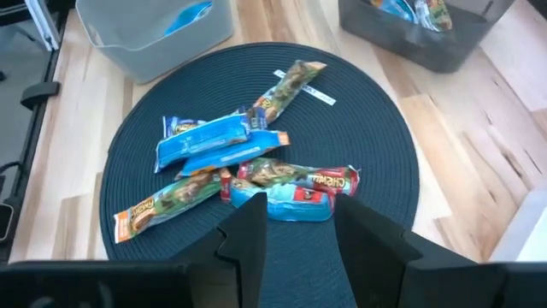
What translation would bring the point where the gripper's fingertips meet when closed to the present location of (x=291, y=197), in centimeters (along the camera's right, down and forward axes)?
(0.7, 2.3, 17.5)

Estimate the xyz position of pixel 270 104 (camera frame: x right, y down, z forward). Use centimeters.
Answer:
(-0.4, -6.4, 34.4)

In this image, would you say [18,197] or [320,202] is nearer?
[320,202]

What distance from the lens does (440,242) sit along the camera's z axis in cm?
26.9

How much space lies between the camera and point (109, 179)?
1.149 feet

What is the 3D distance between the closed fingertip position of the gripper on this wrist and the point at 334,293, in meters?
0.193

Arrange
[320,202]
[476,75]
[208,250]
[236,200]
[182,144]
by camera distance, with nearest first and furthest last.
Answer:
[208,250] < [320,202] < [236,200] < [182,144] < [476,75]

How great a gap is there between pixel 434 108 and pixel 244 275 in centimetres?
34.7

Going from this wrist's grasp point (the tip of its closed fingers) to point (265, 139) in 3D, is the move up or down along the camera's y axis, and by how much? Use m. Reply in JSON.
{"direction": "up", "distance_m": 0.037}

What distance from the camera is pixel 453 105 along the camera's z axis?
0.332 meters

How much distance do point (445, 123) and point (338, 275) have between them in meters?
0.215

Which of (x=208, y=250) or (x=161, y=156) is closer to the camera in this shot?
(x=208, y=250)

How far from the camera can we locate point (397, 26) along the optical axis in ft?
1.137

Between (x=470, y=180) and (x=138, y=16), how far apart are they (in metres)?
0.523

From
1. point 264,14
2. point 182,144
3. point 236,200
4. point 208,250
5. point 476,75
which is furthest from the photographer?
point 264,14

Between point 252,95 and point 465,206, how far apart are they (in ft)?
0.916

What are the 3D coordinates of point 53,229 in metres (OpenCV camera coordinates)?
(-0.267, 0.089, 0.332)

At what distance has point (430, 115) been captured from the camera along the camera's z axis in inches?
13.01

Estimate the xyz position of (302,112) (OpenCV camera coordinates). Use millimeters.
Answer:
(37, -56, 355)

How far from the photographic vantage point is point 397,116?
0.334 meters

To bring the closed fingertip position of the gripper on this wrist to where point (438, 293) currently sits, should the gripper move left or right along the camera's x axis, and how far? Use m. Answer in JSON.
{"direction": "right", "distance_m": 0.018}

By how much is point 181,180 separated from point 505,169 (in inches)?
13.85

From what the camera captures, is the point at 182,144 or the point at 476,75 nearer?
the point at 182,144

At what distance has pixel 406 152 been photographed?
0.312 metres

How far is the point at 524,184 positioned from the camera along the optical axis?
28.2cm

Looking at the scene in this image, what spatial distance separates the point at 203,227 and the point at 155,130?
0.156 m

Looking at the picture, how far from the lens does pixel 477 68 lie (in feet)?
1.150
